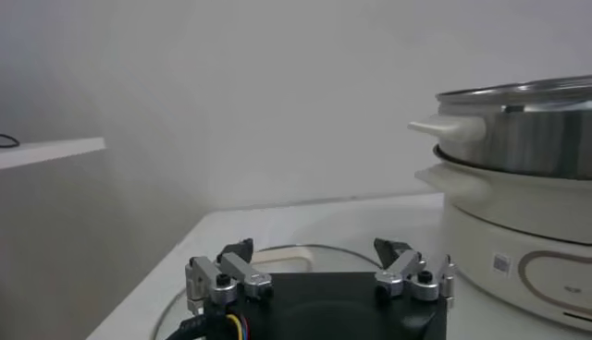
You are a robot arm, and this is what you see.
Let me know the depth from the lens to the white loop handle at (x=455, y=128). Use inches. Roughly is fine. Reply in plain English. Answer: Seen from the camera, the white loop handle at (x=455, y=128) lies at a depth of 12 in.
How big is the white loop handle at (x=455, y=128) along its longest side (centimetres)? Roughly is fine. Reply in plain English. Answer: Physically, the white loop handle at (x=455, y=128) is about 8 cm in length.
